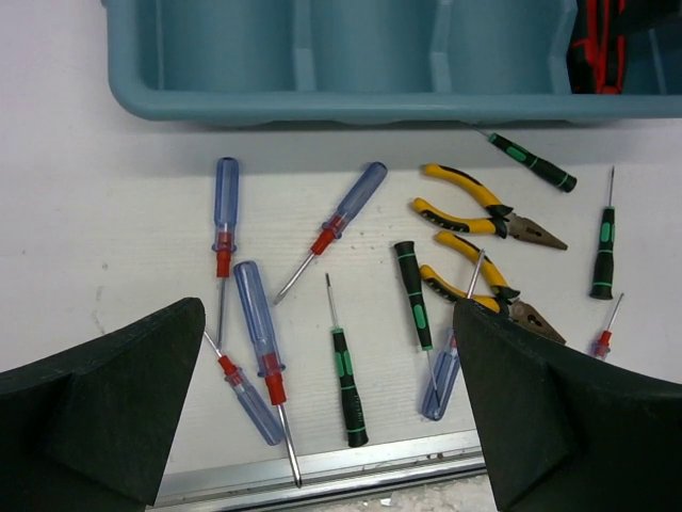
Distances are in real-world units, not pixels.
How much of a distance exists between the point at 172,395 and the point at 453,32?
1.395ft

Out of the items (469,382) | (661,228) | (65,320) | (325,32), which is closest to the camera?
(469,382)

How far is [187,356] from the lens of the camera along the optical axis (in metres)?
0.14

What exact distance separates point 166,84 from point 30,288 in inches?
7.59

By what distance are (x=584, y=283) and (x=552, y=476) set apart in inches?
15.51

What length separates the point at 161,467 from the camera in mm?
117

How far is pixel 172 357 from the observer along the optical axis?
0.406 feet

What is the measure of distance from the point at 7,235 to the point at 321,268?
25.2cm

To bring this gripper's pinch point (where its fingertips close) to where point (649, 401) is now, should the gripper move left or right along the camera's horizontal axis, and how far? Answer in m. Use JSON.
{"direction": "right", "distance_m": 0.046}

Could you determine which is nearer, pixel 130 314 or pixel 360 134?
pixel 130 314

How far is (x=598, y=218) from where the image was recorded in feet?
1.41

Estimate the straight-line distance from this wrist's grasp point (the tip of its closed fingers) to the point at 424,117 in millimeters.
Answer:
220

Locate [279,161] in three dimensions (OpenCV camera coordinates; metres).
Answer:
(-0.058, -0.090, 0.376)

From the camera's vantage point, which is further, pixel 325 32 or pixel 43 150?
pixel 325 32

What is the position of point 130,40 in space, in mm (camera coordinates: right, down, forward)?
(-142, -148, 274)

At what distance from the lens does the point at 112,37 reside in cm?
27.2

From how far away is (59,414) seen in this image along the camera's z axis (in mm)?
75

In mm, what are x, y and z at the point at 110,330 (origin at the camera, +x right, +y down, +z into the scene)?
(-188, 55, 332)

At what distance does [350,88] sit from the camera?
38.2cm

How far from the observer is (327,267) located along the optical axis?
0.37m

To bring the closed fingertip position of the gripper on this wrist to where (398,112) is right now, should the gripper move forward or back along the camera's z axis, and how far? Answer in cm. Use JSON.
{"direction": "forward", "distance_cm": 15.9}

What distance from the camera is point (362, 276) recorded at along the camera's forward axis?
1.233 ft

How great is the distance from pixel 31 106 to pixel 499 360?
1.352 feet

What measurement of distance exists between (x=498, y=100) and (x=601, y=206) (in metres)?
0.20

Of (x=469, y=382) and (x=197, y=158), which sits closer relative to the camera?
(x=469, y=382)

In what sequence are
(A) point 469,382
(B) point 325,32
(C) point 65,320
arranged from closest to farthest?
(A) point 469,382, (C) point 65,320, (B) point 325,32

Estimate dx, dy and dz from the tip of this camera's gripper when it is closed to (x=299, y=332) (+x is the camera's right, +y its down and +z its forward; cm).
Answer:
(-3.2, 4.4, 21.0)
